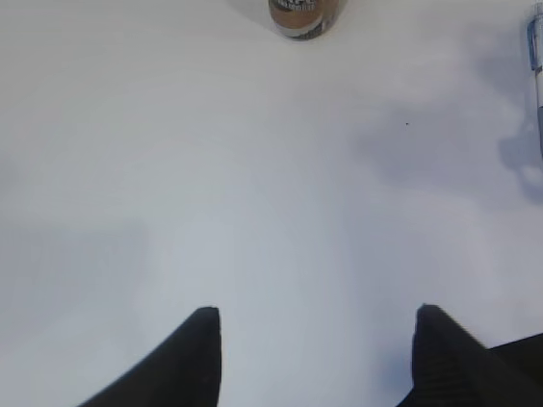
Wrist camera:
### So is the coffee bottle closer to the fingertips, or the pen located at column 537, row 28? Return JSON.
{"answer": "coffee bottle"}

